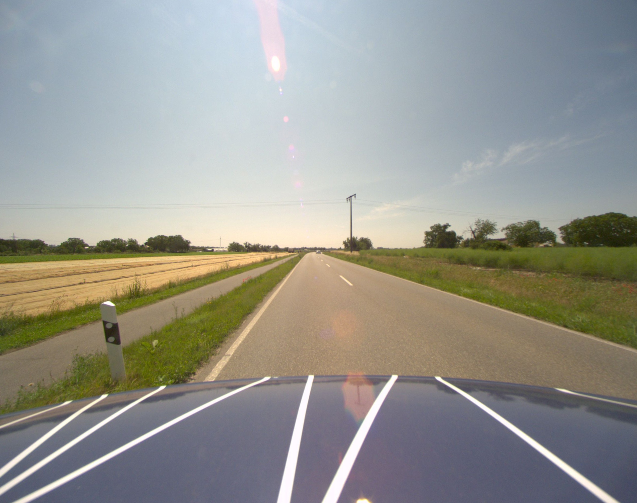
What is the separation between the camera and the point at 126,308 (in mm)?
8931

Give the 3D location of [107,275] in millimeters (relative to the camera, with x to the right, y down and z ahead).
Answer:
(-22869, 2579, 26035)

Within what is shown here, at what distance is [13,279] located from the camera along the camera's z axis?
79.7 ft

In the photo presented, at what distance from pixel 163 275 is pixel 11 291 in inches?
376

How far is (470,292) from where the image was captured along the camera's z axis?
367 inches

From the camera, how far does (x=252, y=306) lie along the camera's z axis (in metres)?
6.91

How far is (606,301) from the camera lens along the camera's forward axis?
7754mm

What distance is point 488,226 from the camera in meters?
63.9

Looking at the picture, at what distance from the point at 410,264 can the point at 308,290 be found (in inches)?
600

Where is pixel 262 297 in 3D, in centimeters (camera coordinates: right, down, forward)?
(-191, 156, 826)

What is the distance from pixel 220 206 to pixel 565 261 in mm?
42168

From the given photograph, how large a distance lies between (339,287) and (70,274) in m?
36.4

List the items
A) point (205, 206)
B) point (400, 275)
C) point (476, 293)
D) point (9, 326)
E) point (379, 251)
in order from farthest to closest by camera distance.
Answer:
point (379, 251) → point (205, 206) → point (400, 275) → point (476, 293) → point (9, 326)

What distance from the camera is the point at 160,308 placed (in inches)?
363

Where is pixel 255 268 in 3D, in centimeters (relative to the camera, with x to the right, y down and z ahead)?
(-717, 191, 2753)

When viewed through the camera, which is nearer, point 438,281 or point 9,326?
point 9,326

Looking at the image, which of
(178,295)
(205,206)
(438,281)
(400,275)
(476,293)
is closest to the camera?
(476,293)

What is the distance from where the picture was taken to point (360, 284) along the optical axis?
458 inches

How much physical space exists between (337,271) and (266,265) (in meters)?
18.5

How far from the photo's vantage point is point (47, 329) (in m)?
6.56

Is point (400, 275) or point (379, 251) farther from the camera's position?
point (379, 251)

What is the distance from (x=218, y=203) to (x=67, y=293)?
26.6 metres

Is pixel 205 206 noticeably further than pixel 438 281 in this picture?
Yes
